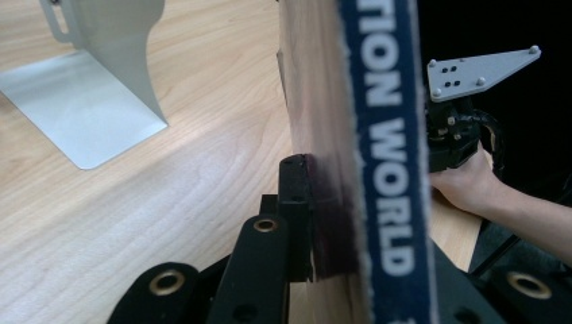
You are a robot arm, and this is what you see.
Prompt: Verify: point (62, 141) has smaller depth from the camera than point (27, 24). Write 1 for yes and 0 for no.
Response: 1

Prompt: Range to point (216, 53)? Reply in plain English.
Response: Point (216, 53) is at a depth of 0.373 m.

Prompt: Farther one, point (250, 184) or point (88, 207)? Reply in plain English.
Response: Looking at point (250, 184) and point (88, 207), the one further back is point (250, 184).

Prompt: how far away is point (151, 43) from the camera in this shot
Reply in plain English.
Response: Point (151, 43) lies at roughly 0.348 m from the camera.

Prompt: depth from camera for point (78, 114)
Reply in plain English.
Response: Point (78, 114) lies at roughly 0.266 m from the camera.

Prompt: Tell me how far it is between point (216, 53) and point (78, 114). Reply in plain English.
Response: A straight line from point (216, 53) to point (78, 114) would be 0.176 m long.

